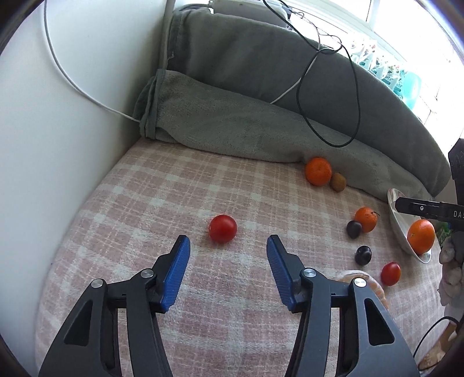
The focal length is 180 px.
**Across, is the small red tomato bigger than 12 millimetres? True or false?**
true

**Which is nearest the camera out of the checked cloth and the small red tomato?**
the small red tomato

